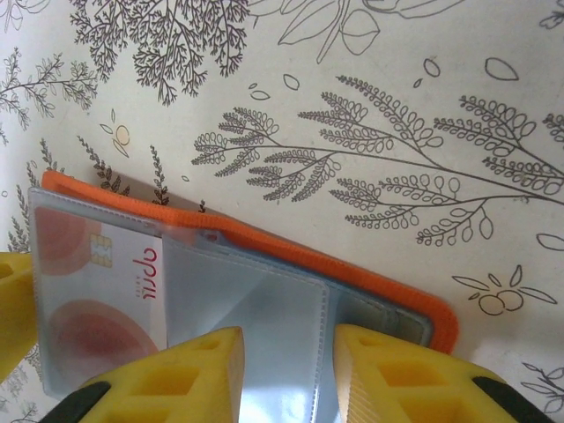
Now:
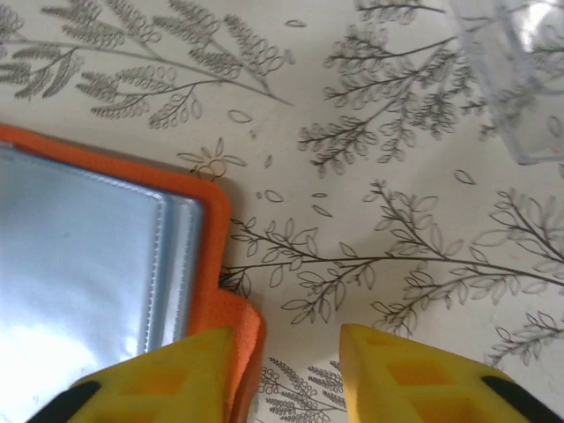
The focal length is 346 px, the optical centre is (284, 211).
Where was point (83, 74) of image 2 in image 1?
[339, 180]
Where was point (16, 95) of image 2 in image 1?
[264, 198]
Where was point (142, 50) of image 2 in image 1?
[416, 156]
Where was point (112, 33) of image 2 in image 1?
[379, 137]
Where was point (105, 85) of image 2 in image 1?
[364, 192]
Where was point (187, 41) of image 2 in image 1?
[481, 147]
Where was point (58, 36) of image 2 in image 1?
[314, 141]
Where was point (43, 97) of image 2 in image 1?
[292, 201]
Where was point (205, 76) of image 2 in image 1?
[505, 189]
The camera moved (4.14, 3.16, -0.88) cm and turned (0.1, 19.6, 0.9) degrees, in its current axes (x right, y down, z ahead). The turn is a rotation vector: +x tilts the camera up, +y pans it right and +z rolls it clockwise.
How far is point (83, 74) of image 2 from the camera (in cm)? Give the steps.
Match in image 1: (339, 180)
Lens distortion: small
Corrected for the turn = (339, 180) rotated by (-0.1, -19.6, -0.9) degrees = (219, 181)
Shift in x = 219 - 83 = 136 px
Pixels from centre = 219 - 284 = -65 px
Depth = (focal length * move right - pixels from centre * move ahead) / shift = (346 * 4.14 - (-65) * (-0.88)) / 136 = (1432.44 - 57.2) / 136 = 1375.24 / 136 = 10.1 cm
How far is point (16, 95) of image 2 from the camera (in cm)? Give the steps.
Match in image 1: (264, 198)
Lens distortion: small
Corrected for the turn = (264, 198) rotated by (-0.1, -19.6, -0.9) degrees = (138, 199)
Shift in x = 138 - 16 = 122 px
Pixels from centre = 138 - 284 = -146 px
Depth = (focal length * move right - pixels from centre * move ahead) / shift = (346 * 4.14 - (-146) * (-0.88)) / 122 = (1432.44 - 128.48) / 122 = 1303.96 / 122 = 10.7 cm
